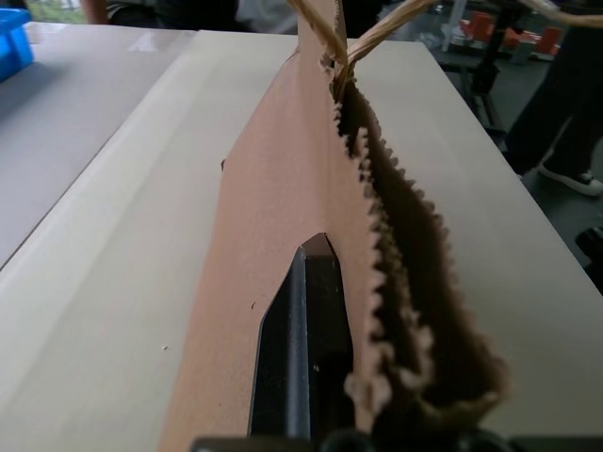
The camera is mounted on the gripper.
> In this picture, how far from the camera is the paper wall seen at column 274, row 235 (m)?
Roughly 0.135 metres
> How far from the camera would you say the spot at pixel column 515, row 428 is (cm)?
Roughly 16.4 centimetres
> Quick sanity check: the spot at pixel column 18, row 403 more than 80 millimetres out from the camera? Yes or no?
Yes
